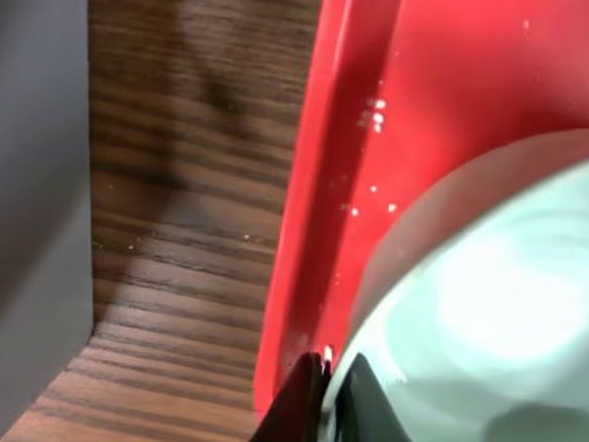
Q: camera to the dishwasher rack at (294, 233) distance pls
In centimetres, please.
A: 10.1
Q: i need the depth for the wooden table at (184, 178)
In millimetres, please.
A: 113
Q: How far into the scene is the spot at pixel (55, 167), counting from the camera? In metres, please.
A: 0.100
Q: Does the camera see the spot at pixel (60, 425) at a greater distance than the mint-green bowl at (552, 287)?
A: yes
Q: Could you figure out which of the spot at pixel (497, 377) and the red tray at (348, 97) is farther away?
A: spot at pixel (497, 377)
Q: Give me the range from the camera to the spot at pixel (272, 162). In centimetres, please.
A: 10.9
